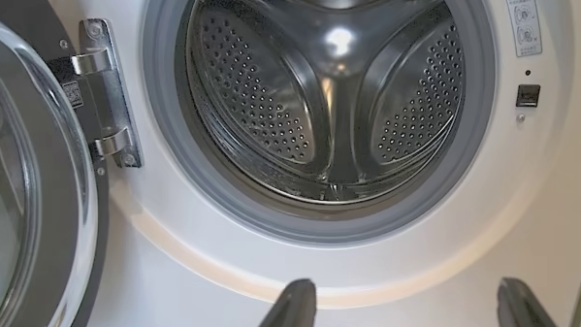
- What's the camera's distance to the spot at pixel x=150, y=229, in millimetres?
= 542
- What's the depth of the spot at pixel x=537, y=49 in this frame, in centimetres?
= 40.3
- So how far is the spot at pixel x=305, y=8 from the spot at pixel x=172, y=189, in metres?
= 0.227
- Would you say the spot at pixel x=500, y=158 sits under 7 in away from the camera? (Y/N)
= N
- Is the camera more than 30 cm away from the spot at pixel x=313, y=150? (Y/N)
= Y
